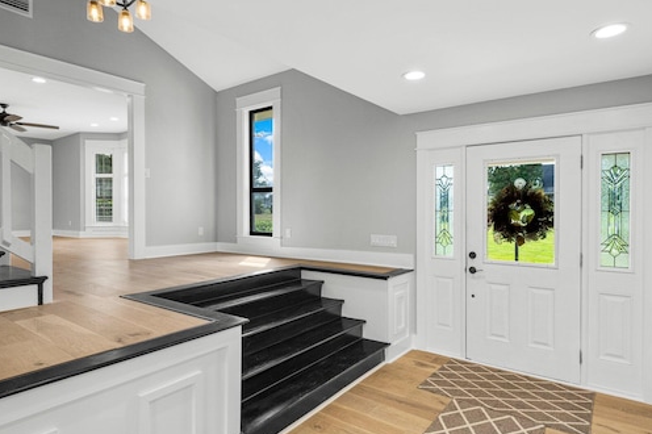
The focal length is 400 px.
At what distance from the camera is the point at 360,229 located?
4437 mm

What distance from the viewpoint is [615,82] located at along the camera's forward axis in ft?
10.2

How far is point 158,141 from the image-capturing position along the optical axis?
16.8 feet

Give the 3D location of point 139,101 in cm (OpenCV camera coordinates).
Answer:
(-231, -142, 489)

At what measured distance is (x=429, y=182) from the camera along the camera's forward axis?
400 centimetres

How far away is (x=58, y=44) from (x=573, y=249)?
17.5 feet

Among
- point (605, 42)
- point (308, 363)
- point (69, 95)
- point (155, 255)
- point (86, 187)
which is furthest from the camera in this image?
point (86, 187)

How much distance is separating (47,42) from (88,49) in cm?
42

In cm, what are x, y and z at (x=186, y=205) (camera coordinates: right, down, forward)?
(-195, -16, 551)

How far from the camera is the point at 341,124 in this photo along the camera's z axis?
4.55 m

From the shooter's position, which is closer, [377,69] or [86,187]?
[377,69]

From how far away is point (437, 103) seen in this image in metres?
3.73

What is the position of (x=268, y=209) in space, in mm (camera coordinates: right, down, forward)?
(-797, -101, 5502)

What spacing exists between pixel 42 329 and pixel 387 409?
224 cm

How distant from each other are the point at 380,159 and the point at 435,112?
0.74 m

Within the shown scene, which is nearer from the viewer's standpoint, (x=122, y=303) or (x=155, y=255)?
(x=122, y=303)

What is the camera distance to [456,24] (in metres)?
2.19

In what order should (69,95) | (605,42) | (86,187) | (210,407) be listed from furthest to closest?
(86,187) > (69,95) > (605,42) > (210,407)

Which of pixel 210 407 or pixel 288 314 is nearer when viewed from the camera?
pixel 210 407

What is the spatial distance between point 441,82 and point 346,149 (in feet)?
5.23

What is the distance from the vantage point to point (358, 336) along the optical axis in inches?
152

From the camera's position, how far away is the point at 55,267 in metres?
4.38

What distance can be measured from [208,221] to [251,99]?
188 cm
